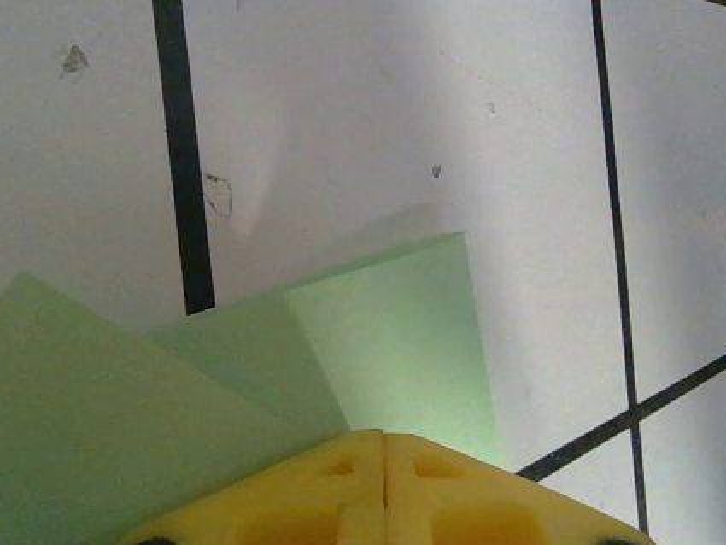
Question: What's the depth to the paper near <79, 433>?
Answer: Somewhere near 0.070 m.

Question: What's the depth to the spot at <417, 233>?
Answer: Somewhere near 0.108 m.

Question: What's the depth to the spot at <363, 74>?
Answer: Somewhere near 0.100 m.

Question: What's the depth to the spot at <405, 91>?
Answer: Somewhere near 0.105 m.

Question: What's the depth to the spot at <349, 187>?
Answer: Somewhere near 0.098 m.

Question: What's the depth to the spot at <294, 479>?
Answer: Somewhere near 0.079 m.

